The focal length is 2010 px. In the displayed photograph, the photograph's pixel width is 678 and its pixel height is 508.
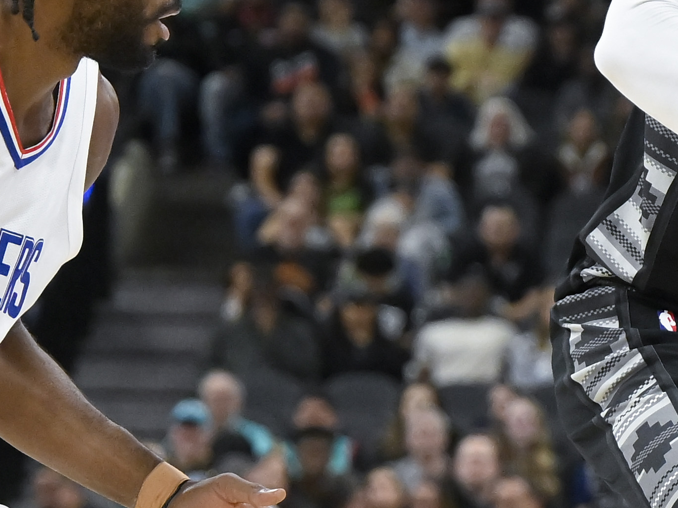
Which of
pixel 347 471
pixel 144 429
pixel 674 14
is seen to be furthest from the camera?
pixel 144 429

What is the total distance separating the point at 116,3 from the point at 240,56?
31.4ft

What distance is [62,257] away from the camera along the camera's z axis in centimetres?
368

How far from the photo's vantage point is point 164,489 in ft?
12.2

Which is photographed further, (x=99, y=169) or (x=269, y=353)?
(x=269, y=353)

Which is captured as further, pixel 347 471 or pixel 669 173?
pixel 347 471

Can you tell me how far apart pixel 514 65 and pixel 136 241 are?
266cm

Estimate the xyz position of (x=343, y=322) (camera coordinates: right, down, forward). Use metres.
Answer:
(0.03, 0.37, 10.86)

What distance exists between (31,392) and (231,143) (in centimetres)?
905

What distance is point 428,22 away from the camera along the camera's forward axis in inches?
514

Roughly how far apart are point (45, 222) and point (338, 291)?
294 inches

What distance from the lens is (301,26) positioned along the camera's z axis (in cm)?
1266

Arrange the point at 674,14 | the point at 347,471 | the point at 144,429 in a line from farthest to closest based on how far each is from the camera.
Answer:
the point at 144,429 → the point at 347,471 → the point at 674,14

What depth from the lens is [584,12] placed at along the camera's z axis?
12.6 meters

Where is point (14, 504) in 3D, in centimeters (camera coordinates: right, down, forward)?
(-166, 128, 1046)

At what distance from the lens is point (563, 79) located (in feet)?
40.8

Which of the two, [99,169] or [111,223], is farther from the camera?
[111,223]

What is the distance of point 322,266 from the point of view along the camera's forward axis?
11222 millimetres

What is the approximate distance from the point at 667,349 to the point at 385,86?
901 cm

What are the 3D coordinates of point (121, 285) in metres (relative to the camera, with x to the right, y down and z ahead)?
(-1.37, 0.20, 12.77)

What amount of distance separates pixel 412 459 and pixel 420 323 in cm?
147

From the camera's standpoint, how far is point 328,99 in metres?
12.2

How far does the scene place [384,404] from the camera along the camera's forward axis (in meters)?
10.6
